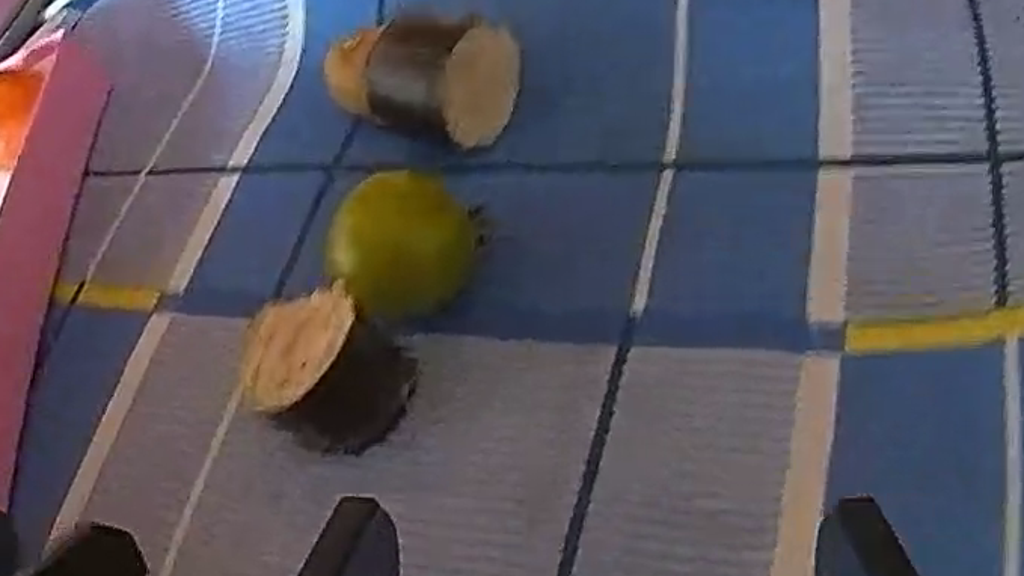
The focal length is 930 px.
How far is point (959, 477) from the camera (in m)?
0.155
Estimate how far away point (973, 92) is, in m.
0.206
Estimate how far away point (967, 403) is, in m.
0.163
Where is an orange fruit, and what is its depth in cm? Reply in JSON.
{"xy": [5, 103], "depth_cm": 27.2}
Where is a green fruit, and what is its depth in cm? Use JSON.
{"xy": [398, 238], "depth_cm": 19.5}
